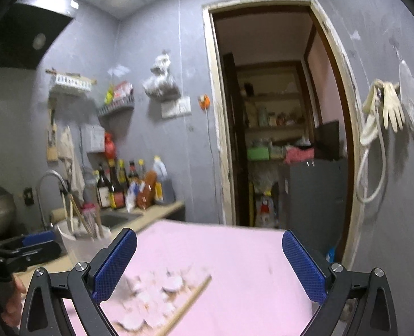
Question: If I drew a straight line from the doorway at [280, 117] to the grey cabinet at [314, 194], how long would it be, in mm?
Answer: 1189 mm

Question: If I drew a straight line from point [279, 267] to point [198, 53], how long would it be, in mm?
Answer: 1014 mm

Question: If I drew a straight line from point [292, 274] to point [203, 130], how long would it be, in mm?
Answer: 737 mm

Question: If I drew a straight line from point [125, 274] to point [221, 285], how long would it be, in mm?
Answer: 213 mm

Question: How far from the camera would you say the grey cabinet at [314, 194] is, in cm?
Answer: 101.5 cm

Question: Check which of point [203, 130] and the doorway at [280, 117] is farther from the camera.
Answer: The doorway at [280, 117]

